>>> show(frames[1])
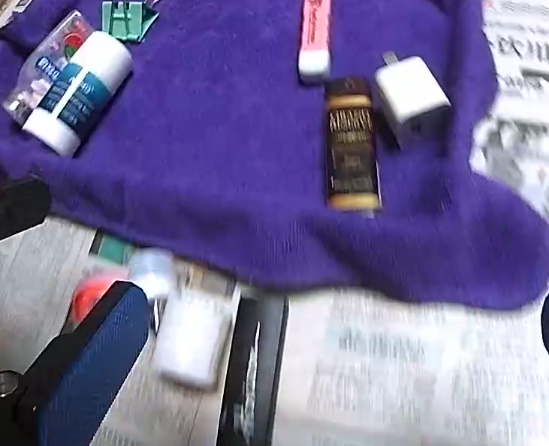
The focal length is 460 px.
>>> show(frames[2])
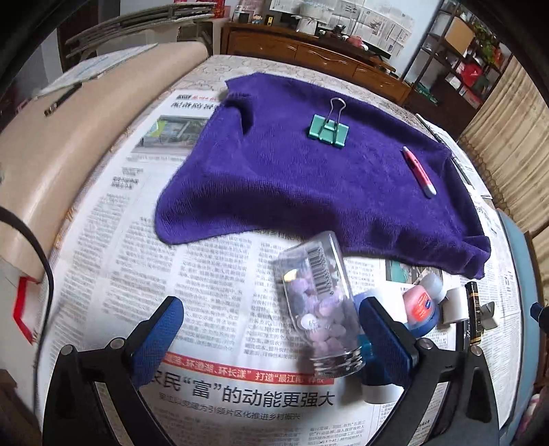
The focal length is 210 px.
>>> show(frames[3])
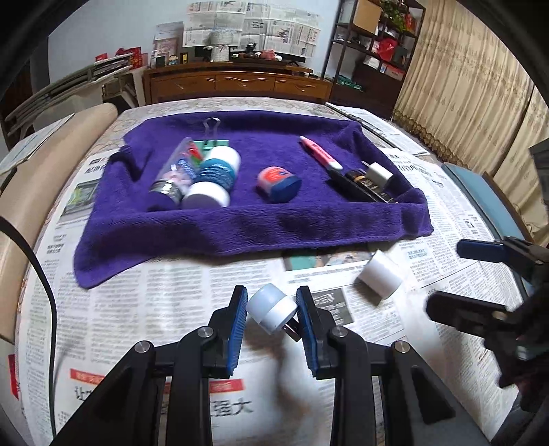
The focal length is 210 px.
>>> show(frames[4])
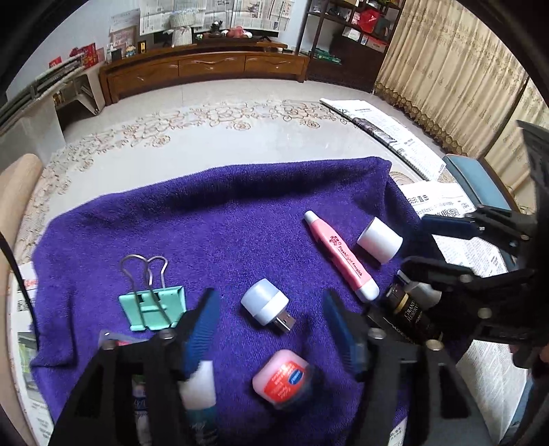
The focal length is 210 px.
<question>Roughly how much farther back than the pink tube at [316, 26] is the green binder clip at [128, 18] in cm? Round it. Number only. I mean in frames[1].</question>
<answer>4</answer>
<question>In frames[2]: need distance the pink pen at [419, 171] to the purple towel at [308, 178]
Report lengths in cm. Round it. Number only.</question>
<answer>17</answer>
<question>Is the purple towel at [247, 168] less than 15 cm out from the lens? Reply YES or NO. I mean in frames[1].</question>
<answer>NO.</answer>
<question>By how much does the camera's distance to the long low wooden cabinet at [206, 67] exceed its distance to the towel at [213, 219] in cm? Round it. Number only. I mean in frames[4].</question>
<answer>106</answer>
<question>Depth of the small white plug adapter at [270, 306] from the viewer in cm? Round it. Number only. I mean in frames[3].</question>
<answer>11</answer>
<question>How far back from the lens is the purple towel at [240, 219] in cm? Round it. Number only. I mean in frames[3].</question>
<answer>14</answer>
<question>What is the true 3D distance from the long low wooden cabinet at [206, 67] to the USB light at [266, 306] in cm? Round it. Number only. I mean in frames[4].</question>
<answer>188</answer>
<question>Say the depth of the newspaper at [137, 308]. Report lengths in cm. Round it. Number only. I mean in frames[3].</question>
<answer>12</answer>
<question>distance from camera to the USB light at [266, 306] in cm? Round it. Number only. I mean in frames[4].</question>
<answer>12</answer>
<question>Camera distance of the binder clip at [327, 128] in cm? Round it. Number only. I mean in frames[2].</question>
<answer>20</answer>
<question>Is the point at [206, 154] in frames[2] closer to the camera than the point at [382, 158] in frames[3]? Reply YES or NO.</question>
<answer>YES.</answer>
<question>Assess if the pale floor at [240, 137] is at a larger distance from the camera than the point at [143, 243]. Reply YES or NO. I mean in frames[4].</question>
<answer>YES.</answer>
